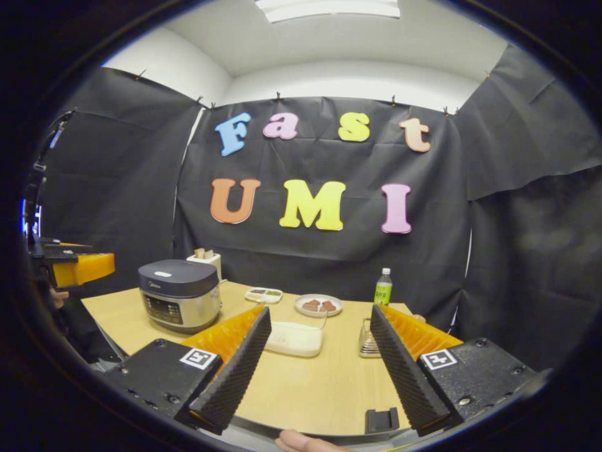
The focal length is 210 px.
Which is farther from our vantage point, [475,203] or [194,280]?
[475,203]

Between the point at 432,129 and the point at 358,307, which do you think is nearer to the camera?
the point at 358,307

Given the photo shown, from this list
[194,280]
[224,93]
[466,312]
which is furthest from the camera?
[224,93]

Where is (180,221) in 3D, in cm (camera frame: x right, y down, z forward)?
(-78.9, -3.9, 114.9)

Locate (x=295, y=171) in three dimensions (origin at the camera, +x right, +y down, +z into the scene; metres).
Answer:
(-0.034, -0.358, 1.121)

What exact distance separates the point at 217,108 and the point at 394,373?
1743 millimetres

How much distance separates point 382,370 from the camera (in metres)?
0.326

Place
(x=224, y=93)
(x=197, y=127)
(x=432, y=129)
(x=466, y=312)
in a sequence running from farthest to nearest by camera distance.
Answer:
(x=224, y=93)
(x=197, y=127)
(x=432, y=129)
(x=466, y=312)

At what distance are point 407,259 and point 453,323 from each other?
58.8cm

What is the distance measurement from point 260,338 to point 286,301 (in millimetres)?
760

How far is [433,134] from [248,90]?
5.696 ft

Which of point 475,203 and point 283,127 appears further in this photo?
point 283,127

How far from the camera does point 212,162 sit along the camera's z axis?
1.175 m

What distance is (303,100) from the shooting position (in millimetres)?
1116

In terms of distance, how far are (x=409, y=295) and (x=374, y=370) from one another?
72.4 cm

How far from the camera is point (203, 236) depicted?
1.114 metres

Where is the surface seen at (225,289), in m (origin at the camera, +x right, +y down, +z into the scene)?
(-0.373, 0.344, 0.889)

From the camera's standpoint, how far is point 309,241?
1073 millimetres

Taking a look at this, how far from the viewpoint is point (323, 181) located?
43.30 inches

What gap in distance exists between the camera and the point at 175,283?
394 millimetres

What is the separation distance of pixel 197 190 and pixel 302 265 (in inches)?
33.14

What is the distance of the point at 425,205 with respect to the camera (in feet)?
3.095

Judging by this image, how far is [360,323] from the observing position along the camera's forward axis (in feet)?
1.992
